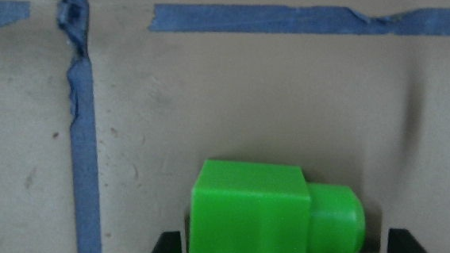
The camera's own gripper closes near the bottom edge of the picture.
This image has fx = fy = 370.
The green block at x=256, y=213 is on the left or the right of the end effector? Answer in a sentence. To bring the tool in line with the green block at x=256, y=213, nudge it left.
